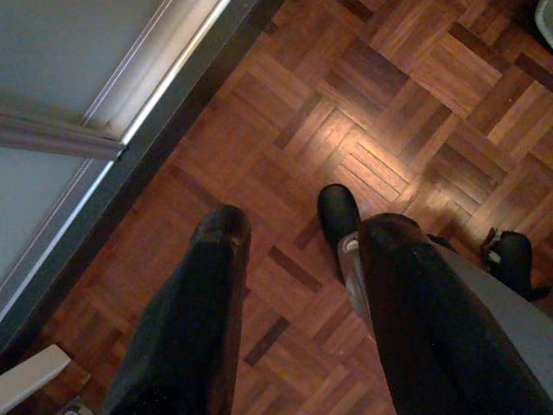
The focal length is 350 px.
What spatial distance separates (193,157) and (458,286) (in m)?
0.631

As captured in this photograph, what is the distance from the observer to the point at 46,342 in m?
0.695

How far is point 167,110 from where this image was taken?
0.568 metres

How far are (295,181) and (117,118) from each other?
31.6 cm

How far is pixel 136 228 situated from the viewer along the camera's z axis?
0.675 metres

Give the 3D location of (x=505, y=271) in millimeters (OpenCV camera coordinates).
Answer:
(389, 111, 606)

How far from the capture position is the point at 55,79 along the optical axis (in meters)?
0.429

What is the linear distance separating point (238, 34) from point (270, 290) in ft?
1.490

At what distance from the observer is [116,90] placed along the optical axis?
0.527 m

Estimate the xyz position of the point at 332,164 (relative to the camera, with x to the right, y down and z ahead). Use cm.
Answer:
(9.6, -7.8, 64.4)

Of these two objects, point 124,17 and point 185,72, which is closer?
point 124,17

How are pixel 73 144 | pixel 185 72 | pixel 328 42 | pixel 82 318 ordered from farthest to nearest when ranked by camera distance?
pixel 82 318
pixel 328 42
pixel 185 72
pixel 73 144

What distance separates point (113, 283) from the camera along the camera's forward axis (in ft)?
2.248

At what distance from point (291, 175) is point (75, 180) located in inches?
14.04

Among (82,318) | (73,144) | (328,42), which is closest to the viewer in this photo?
(73,144)

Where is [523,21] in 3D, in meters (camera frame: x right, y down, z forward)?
(0.417, -0.319, 0.603)

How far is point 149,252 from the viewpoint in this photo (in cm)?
67.8

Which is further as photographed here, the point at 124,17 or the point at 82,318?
the point at 82,318

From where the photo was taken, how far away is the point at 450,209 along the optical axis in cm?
63.8

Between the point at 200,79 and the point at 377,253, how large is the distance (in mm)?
547

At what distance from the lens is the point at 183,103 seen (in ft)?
1.880

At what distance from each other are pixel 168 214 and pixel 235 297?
62.9cm
